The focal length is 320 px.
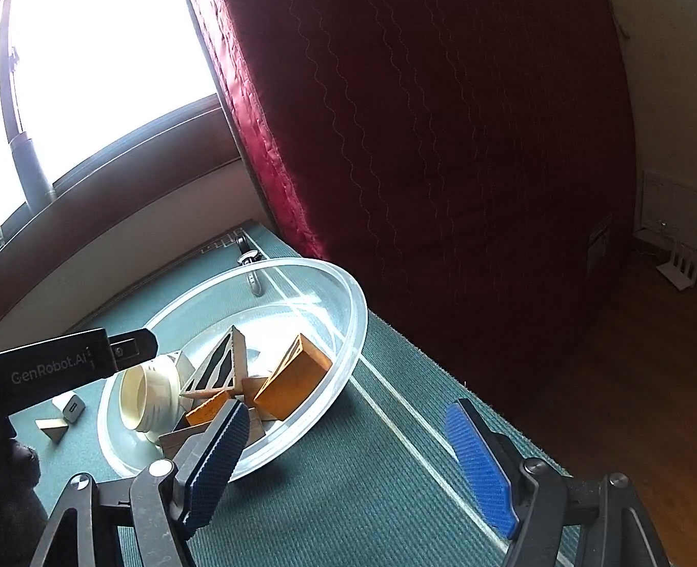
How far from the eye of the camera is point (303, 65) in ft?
0.950

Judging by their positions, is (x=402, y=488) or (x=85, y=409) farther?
(x=85, y=409)

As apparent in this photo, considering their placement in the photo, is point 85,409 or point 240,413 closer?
point 240,413

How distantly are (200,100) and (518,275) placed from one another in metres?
0.769

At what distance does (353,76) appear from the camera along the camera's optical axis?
310 mm

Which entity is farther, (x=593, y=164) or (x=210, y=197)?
(x=593, y=164)

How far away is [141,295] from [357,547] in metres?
0.492

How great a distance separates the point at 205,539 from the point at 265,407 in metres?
0.087

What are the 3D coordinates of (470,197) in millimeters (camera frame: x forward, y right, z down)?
(425, 176, -129)

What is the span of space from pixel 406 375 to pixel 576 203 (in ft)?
2.266

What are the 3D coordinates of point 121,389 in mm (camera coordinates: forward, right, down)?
(183, -172, 74)

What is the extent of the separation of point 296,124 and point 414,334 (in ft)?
1.088

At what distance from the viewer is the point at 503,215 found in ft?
1.540

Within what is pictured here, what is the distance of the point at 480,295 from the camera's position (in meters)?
0.505

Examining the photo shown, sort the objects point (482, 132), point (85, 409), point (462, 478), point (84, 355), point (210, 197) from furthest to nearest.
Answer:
1. point (210, 197)
2. point (482, 132)
3. point (85, 409)
4. point (462, 478)
5. point (84, 355)

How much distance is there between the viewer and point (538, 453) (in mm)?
116

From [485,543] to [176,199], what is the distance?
617mm

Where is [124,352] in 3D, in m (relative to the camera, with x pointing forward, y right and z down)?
(0.132, -0.117, 0.033)

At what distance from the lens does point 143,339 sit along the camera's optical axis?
14.9cm

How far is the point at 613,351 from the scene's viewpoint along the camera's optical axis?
0.735 meters

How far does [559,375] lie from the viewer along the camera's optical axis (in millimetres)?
747

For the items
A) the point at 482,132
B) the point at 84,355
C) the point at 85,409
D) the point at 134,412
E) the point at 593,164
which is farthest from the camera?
the point at 593,164

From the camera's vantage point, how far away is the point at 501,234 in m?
0.482
